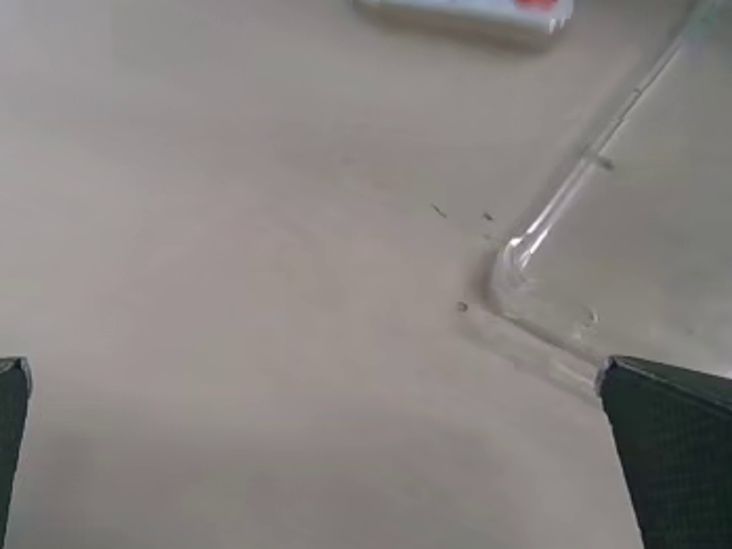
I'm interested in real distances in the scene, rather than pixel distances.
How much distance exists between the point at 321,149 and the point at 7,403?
4.44 inches

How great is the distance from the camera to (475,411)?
15.1 centimetres

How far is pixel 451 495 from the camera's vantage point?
5.48 inches

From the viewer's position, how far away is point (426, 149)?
0.625 ft

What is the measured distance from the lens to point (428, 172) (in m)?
0.19

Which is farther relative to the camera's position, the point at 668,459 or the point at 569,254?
the point at 569,254

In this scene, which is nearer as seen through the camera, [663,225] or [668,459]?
[668,459]

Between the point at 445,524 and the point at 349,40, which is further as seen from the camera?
the point at 349,40

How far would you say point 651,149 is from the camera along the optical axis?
19.2 centimetres

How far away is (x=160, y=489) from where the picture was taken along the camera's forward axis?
5.32 inches

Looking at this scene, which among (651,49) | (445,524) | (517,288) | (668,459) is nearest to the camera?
(668,459)

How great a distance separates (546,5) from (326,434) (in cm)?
12.8

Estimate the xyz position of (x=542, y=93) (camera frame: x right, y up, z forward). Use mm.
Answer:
(39, 41, 201)

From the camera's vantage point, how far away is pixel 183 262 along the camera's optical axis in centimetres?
16.9

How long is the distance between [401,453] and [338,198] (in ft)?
0.20

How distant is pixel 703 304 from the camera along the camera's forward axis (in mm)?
169

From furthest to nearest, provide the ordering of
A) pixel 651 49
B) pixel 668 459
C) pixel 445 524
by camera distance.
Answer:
pixel 651 49 → pixel 445 524 → pixel 668 459

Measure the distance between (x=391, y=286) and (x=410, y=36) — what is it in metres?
0.07

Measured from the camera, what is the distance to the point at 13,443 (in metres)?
0.09

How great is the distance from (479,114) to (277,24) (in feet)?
0.19

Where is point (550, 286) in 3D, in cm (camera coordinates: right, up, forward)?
(3.6, -0.3, 17.0)

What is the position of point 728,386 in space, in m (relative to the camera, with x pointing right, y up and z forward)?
(0.036, -0.011, 0.087)

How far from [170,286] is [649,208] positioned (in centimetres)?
10.0
